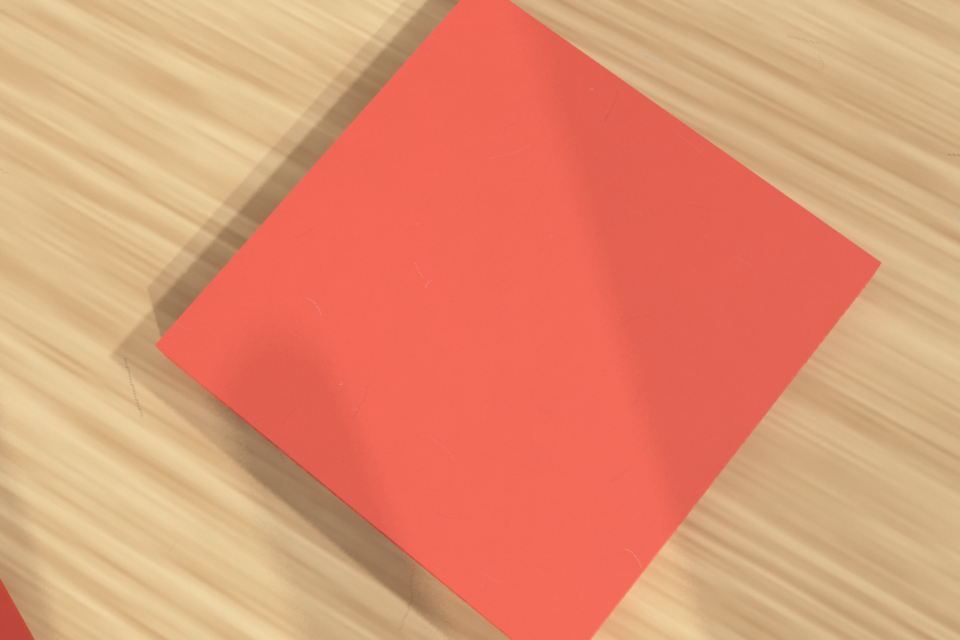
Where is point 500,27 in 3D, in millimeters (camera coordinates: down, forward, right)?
(-62, 320, 4)

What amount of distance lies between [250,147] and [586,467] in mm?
101

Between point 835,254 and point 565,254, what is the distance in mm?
54

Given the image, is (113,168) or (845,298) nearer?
(845,298)

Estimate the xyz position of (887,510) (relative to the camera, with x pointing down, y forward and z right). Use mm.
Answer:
(37, 297, 80)

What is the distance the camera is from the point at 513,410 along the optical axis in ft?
0.973

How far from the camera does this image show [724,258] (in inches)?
11.94

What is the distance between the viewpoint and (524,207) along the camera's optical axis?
0.308 metres

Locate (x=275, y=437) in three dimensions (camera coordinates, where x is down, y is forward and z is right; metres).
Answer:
(0.023, 0.297, -0.040)

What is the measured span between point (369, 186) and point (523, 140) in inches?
1.30

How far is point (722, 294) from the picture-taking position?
11.85 inches

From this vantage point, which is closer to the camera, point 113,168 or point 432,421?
point 432,421

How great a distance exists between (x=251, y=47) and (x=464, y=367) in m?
0.090

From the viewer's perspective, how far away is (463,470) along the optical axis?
0.294m

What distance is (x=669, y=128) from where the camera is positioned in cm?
31.2

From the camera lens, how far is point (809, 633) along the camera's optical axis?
29.1cm

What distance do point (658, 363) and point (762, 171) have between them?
2.00 inches

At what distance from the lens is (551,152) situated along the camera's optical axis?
31.1 cm

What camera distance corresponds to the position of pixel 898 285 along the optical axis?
0.310m

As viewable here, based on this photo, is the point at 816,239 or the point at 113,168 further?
the point at 113,168

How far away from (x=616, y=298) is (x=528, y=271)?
0.018 meters
